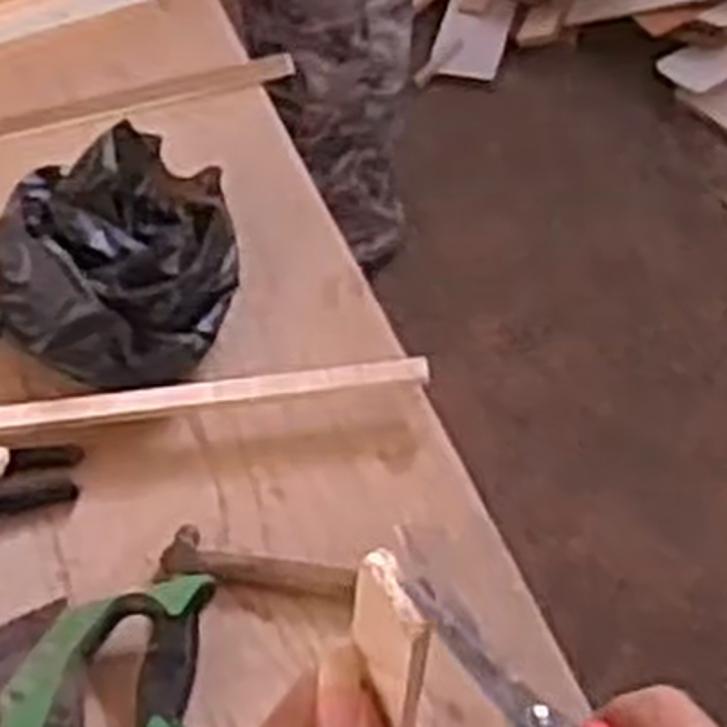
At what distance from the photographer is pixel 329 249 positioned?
113.4 cm

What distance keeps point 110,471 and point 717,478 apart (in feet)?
3.521

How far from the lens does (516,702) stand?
398 mm

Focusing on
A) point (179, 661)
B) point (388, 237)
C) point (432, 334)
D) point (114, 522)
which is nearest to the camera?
point (179, 661)

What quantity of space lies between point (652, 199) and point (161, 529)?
55.94 inches

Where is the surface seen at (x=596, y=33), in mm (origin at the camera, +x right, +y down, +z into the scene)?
(371, -527, 2268)

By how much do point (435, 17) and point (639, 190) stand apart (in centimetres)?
44.3

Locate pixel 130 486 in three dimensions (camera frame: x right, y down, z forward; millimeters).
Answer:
(-170, 89, 1040)

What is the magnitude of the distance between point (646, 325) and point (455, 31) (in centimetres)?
60.0

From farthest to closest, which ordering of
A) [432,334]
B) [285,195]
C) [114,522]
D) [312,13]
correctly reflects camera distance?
[432,334], [312,13], [285,195], [114,522]

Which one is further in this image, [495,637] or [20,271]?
[20,271]

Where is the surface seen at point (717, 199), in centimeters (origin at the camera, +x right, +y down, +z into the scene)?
(53.8, -25.1, 218.7)

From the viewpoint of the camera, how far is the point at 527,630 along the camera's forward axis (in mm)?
969

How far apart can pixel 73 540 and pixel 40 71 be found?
51.4cm

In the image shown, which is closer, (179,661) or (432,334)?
(179,661)

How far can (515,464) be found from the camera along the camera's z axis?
78.32 inches

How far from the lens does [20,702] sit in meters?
0.918

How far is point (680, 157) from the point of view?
223.8cm

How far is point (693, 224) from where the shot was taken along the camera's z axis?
2190 millimetres

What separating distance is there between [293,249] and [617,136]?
1258 mm

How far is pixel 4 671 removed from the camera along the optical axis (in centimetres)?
93.2

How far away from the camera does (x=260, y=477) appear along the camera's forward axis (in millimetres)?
1039

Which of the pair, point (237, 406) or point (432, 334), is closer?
point (237, 406)
